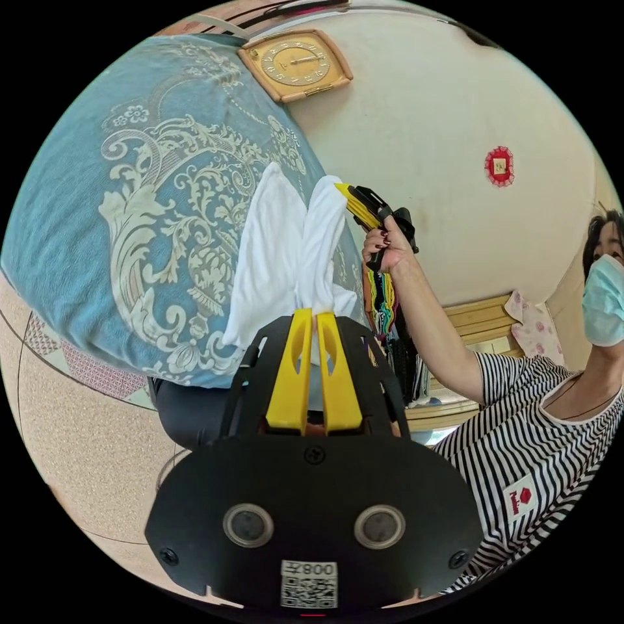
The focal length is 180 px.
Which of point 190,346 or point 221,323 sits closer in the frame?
point 190,346

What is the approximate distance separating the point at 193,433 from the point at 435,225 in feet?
5.79

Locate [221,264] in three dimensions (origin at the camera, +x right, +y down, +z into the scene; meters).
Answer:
(-0.124, -0.073, 0.225)

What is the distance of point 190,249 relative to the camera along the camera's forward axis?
18.0 centimetres

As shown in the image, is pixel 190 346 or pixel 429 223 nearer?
pixel 190 346

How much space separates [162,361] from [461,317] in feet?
8.71

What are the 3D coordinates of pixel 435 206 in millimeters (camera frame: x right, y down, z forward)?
(893, -811, 1009)

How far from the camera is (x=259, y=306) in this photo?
258 millimetres

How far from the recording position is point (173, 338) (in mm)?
151

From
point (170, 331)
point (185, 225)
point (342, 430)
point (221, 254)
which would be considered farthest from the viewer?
point (221, 254)

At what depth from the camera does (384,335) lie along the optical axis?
1466 mm

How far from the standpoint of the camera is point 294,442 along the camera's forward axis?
0.05m

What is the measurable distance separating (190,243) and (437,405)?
7.979 feet

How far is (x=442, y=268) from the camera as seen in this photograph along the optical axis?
1.52 m

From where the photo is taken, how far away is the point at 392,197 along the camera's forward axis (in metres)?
1.02

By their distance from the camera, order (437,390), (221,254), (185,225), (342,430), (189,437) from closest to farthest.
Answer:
(342,430) → (185,225) → (221,254) → (189,437) → (437,390)

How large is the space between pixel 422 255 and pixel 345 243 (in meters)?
0.88

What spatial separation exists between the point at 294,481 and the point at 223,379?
0.21m

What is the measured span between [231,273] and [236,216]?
112 mm

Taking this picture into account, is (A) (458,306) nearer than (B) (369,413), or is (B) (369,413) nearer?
(B) (369,413)

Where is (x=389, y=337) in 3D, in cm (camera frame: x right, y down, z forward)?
(70.6, 18.4, 161.9)

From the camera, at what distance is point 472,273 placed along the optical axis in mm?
1496

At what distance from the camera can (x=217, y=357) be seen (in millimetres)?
196
